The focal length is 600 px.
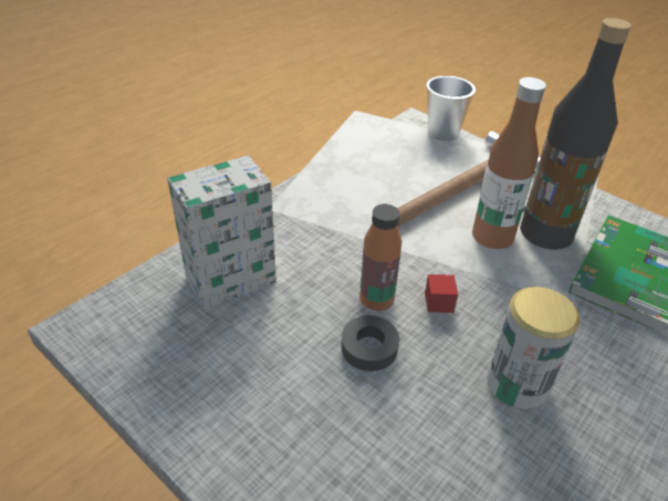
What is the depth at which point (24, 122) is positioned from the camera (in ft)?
7.689

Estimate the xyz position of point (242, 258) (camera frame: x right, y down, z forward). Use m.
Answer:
(-0.106, 0.009, 0.701)

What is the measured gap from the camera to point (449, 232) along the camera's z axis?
0.838m

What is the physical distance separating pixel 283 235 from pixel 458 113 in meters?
0.375

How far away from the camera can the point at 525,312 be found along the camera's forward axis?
0.564m

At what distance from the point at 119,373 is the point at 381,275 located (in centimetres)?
30.2

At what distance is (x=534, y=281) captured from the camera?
76.9cm

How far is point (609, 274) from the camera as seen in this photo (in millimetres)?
756

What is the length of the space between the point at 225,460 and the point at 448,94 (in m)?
0.715

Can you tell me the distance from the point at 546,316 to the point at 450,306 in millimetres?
169

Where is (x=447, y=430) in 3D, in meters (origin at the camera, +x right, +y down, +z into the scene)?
(0.115, 0.182, 0.607)

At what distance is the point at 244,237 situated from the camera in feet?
2.240

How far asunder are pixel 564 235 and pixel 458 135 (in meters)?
0.303

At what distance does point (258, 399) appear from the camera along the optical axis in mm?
629

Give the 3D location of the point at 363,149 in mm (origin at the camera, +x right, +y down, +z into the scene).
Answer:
(49, -168, 991)

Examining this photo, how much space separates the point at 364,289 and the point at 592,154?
0.320 meters

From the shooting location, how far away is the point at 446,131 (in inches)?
39.47

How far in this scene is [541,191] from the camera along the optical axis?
77.5cm
